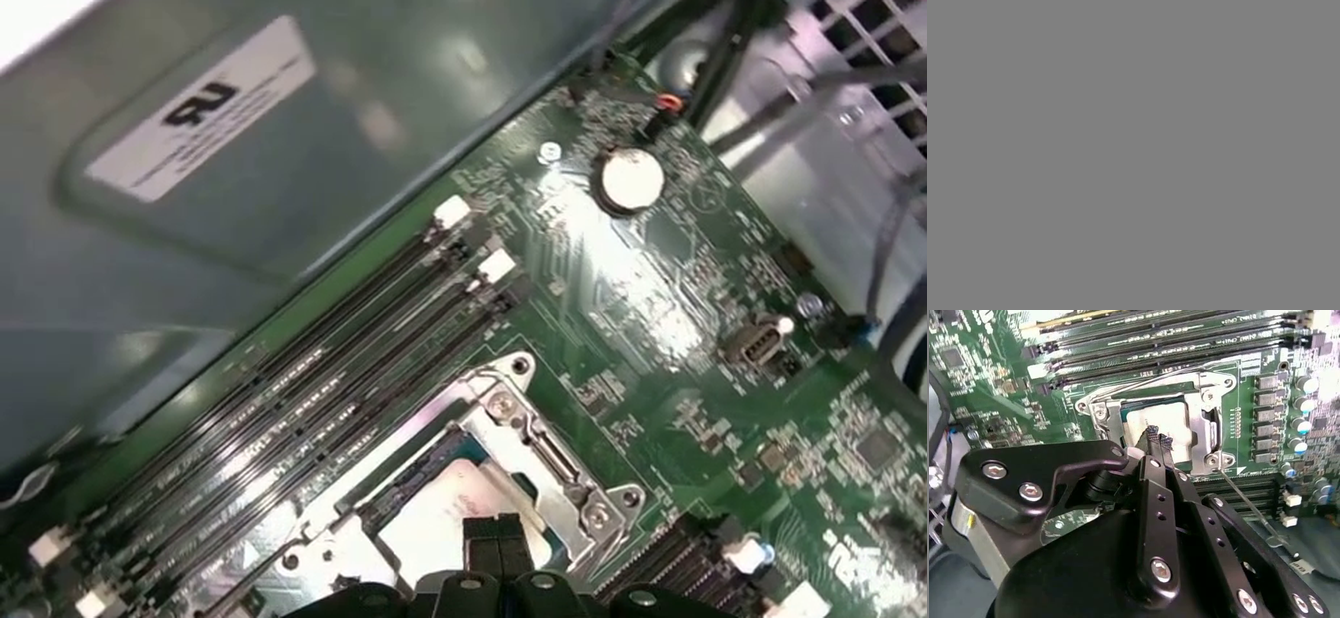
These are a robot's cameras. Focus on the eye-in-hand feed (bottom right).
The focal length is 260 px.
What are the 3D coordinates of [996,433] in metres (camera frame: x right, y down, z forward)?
(-0.100, -0.021, 0.184)

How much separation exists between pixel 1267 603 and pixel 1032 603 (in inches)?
2.87

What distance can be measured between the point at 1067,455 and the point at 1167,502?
0.132 feet

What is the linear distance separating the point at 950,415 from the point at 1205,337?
0.18 metres

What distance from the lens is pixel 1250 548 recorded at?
97 mm

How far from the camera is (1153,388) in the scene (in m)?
0.16

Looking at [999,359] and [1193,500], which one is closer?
[1193,500]

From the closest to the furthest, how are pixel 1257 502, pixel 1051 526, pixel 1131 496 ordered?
pixel 1131 496 → pixel 1257 502 → pixel 1051 526

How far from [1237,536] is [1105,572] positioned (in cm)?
6.2

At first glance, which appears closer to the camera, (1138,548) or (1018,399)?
(1138,548)

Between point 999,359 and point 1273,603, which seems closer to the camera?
point 1273,603

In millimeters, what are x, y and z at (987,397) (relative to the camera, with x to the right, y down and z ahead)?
(-100, -44, 172)

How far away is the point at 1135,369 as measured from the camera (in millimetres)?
153

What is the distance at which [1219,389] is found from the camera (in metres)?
0.16

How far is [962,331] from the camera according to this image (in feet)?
0.50

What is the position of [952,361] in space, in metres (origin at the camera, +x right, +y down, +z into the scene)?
(-0.116, -0.065, 0.161)

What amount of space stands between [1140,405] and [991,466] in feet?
0.35

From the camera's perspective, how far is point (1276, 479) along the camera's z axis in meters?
0.18

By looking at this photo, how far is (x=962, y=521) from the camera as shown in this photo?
0.07m

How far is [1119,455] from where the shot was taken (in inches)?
4.39

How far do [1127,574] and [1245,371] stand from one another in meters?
0.14

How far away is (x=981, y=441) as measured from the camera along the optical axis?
0.19 m

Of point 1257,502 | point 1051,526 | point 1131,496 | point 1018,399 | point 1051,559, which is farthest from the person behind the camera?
point 1051,526
